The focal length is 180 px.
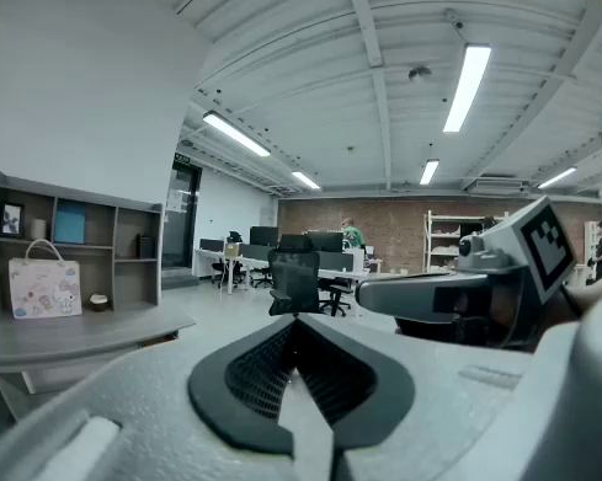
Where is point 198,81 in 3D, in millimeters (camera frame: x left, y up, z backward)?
(1152, 1758, -1493)

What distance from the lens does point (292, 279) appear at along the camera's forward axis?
161.7 centimetres

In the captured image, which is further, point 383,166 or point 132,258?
point 383,166

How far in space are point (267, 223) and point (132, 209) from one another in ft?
14.802

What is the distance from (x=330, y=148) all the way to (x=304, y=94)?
4.542 feet

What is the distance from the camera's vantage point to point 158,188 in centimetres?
96.8

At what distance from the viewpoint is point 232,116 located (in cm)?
211.4

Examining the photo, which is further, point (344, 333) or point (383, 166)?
point (383, 166)

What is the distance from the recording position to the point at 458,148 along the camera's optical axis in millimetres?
2356

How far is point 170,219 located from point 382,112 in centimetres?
405.5

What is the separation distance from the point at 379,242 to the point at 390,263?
621 millimetres

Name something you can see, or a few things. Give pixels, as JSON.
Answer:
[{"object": "desk", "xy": [68, 336]}]

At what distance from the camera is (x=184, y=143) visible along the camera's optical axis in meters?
2.310

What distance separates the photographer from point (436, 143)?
7.826 feet

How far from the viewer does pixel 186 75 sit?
3.103 feet

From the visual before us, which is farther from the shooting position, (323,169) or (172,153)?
(323,169)

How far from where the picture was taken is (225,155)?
3.164 metres

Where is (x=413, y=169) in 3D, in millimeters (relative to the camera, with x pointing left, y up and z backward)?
(-2438, 1512, -3498)
